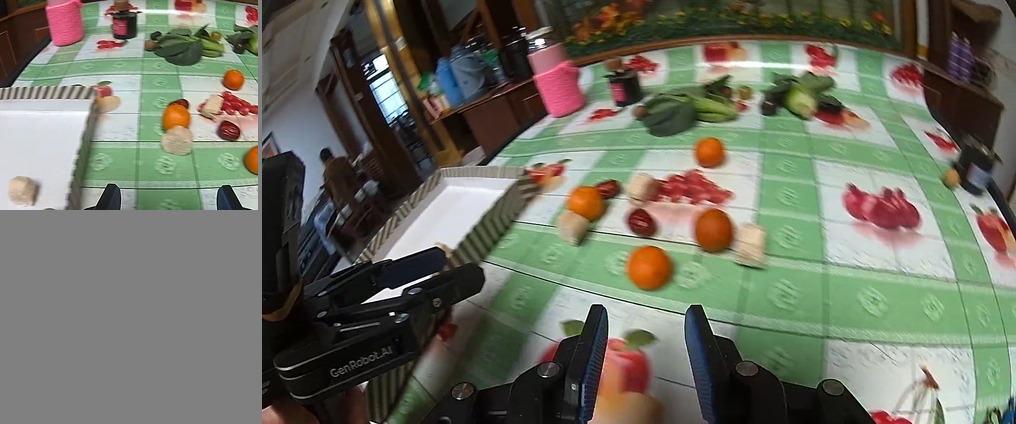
Question: How much is the distance from the pale cube at <22, 191> to the point at <20, 153>?
Answer: 6.9 cm

Question: does the pale cube at <22, 191> sit closer to the lens than the point at <107, 198> does
Answer: no

Question: Is the point at <116, 5> or the point at <190, 12> the nearer one?
Answer: the point at <116, 5>

